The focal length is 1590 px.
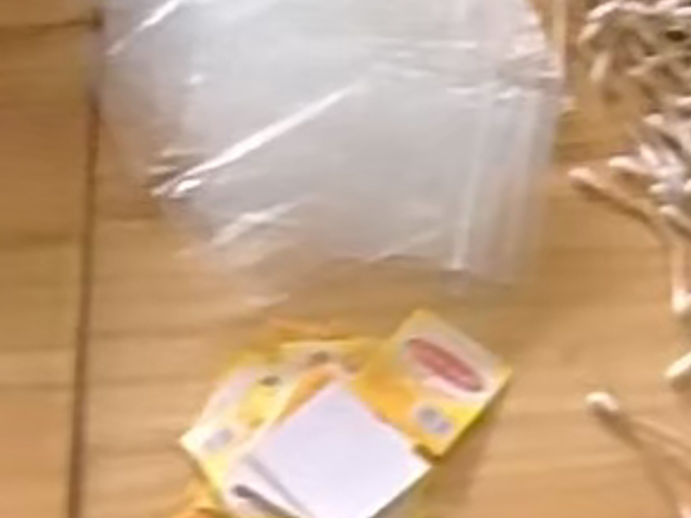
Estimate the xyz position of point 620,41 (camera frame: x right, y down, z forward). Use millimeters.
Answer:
(102, -80, 588)

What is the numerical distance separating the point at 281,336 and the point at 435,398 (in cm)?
5.7

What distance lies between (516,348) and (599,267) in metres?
0.041

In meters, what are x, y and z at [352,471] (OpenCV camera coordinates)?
(0.002, 0.067, 0.502)

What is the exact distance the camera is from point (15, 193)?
58.8cm

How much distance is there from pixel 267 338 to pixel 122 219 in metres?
0.070

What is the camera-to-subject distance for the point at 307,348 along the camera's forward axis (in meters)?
0.529

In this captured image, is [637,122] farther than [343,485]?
Yes

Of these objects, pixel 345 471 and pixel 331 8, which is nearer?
pixel 345 471

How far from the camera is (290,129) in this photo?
21.35 inches

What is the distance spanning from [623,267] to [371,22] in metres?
0.125

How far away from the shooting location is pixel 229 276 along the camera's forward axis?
546 mm

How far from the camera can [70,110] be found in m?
0.601

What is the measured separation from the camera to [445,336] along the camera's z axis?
53.2 centimetres

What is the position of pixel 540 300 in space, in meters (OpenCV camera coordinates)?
(0.065, 0.014, 0.537)

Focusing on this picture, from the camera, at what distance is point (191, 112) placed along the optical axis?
1.855 ft

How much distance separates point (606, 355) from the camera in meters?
0.528

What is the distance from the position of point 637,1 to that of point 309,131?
135 mm

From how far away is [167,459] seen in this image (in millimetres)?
514

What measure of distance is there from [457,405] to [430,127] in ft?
0.316

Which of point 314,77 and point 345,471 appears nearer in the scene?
point 345,471
